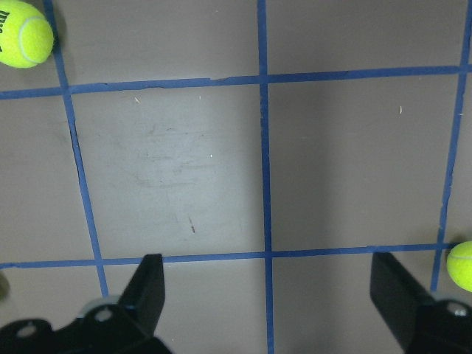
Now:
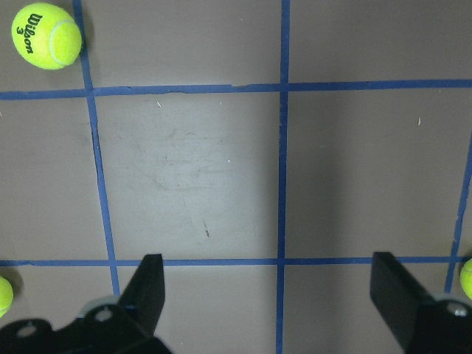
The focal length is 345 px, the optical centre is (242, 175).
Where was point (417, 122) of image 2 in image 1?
[398, 111]
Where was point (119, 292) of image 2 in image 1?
[108, 291]
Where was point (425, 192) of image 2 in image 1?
[410, 180]
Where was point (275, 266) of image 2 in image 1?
[263, 260]
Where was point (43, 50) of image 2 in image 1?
[13, 48]
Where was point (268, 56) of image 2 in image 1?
[245, 47]
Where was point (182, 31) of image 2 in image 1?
[157, 24]
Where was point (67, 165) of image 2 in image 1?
[47, 165]
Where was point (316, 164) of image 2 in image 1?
[299, 155]
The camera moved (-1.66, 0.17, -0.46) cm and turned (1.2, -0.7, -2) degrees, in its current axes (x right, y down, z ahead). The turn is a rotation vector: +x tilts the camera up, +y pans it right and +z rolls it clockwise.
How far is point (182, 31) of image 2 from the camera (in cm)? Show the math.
Match in image 1: (157, 24)
Lens distortion: small
Without the rotation = (157, 24) rotated by (-1.2, 0.7, 2) degrees = (167, 30)
Parallax in x = 167 - 182 = -15 px
Pixels from centre = 167 - 242 = -75 px
Depth = (focal length * move right - pixels from centre * move ahead) / parallax = (345 * (-1.66) - (-75) * (-0.46)) / (-15) = (-572.7 - 34.5) / (-15) = -607.2 / (-15) = 40.5 cm
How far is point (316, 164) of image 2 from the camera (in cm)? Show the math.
Match in image 1: (299, 155)
Lens distortion: small
Without the rotation = (299, 155) rotated by (-1.2, 0.7, 2) degrees = (304, 164)
Parallax in x = 304 - 316 = -12 px
Pixels from centre = 304 - 242 = 62 px
Depth = (focal length * move right - pixels from centre * move ahead) / parallax = (345 * (-1.66) - 62 * (-0.46)) / (-12) = (-572.7 - (-28.52)) / (-12) = -544.18 / (-12) = 45.3 cm
